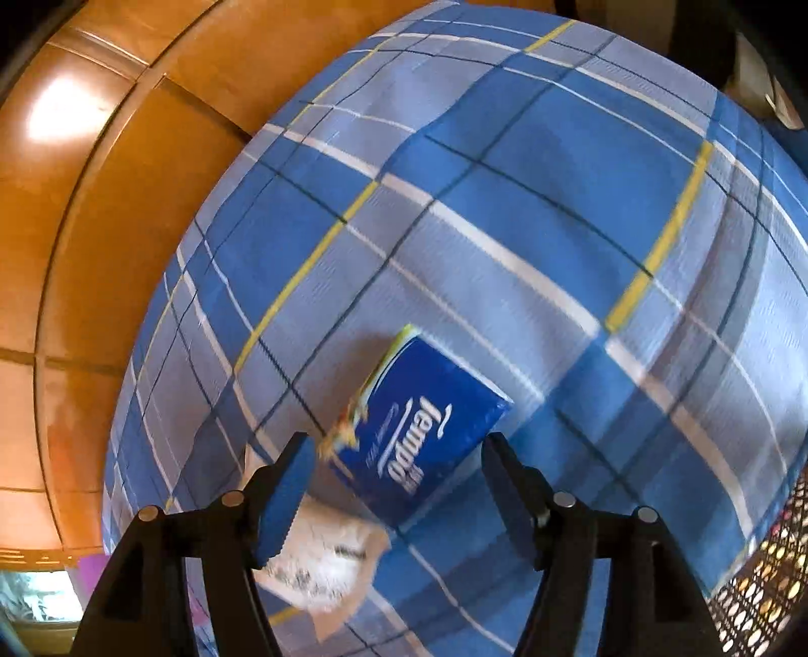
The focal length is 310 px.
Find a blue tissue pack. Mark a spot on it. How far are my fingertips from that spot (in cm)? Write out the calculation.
Where the fingertips would meet: at (399, 438), depth ~ 12.9 cm
Blue tissue pack: at (430, 409), depth ~ 13.1 cm
Ahead = object depth - fingertip depth = 13.1 - 12.9 = 0.2 cm
Right of the fingertips ~ 1.3 cm
Down from the fingertips ~ -1.2 cm
Straight-line distance = sqrt(ahead**2 + right**2 + down**2) = sqrt(0.2**2 + 1.3**2 + (-1.2)**2) = 1.8 cm
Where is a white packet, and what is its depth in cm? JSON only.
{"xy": [323, 571], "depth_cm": 14.2}
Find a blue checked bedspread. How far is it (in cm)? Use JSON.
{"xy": [514, 183], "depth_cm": 15.2}
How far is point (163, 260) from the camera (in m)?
0.319
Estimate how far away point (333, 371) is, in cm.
18.3
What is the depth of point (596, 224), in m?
0.131
